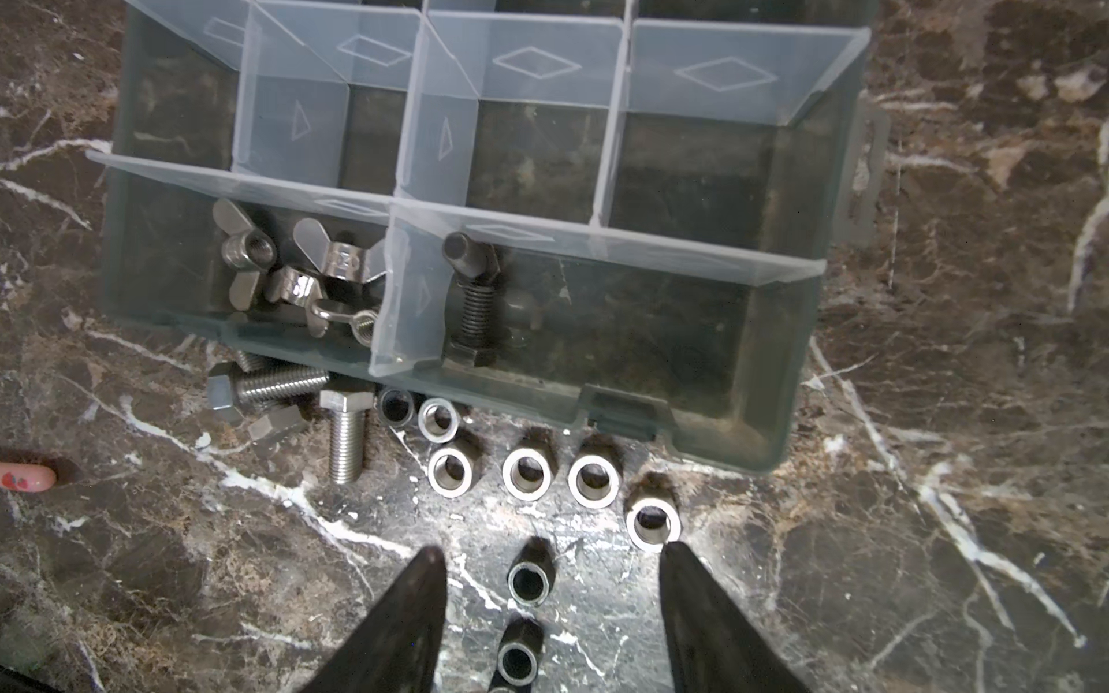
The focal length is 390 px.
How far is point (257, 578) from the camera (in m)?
0.228
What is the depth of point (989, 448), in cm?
16.1
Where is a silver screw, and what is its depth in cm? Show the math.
Location: (348, 405)
Endpoints: (342, 483), (347, 391)
Span in pixels = sqrt((347 - 342)**2 + (483 - 391)**2) = 92 px
Actual span ~ 4.8 cm
Depth = focal length * actual span / span in pixels = 390 * 4.8 / 92 = 20.3 cm
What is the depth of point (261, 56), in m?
0.156
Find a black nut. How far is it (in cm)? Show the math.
Location: (521, 641)
Endpoints: (498, 648), (540, 655)
Span in pixels = sqrt((540 - 498)**2 + (655 - 648)**2) = 43 px
Actual span ~ 2.1 cm
Depth = focal length * actual span / span in pixels = 390 * 2.1 / 43 = 19.0 cm
